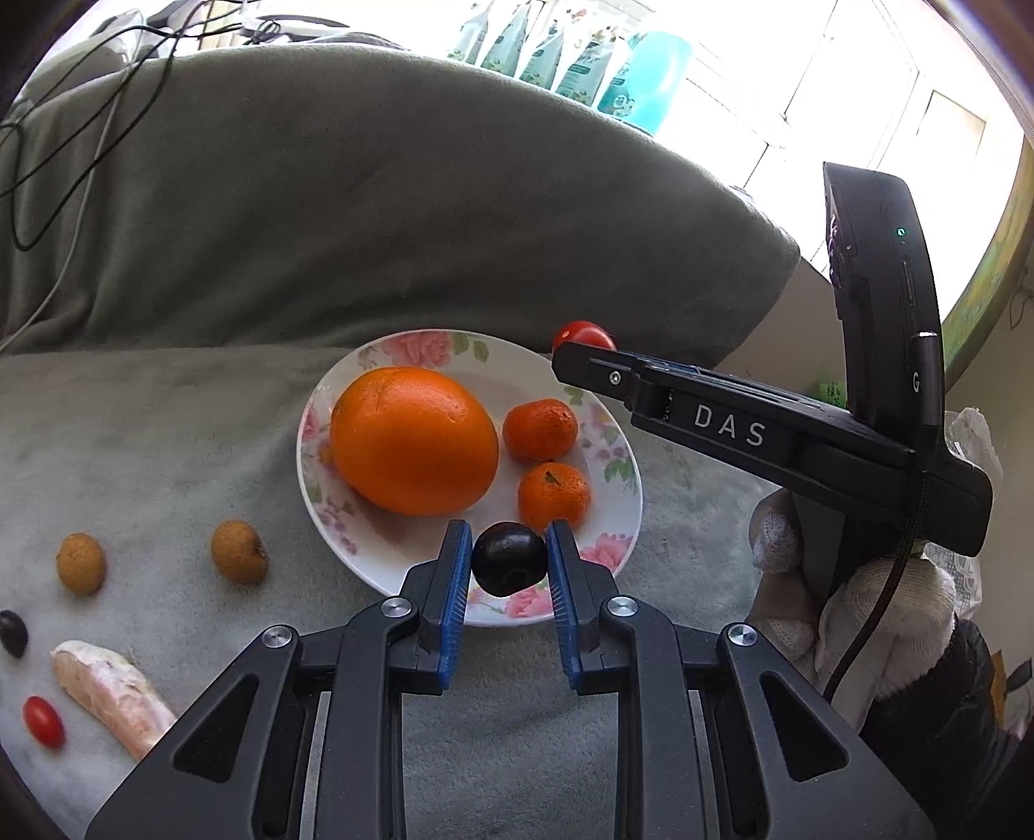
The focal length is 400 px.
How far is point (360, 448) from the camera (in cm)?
14.3
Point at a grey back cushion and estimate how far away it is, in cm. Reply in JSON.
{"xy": [328, 194], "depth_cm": 19.0}
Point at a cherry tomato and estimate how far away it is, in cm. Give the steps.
Location: (580, 331)
Edge pixels: (554, 336), (608, 335)
Span in the image = sqrt((608 - 554)**2 + (336 - 335)**2) = 54 px
True span ~ 2.6 cm
Depth = focal length * true span / span in the image = 400 * 2.6 / 54 = 19.3 cm
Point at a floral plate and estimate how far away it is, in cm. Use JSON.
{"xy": [379, 543], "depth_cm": 15.5}
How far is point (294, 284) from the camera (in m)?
0.227
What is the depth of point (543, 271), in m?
0.278
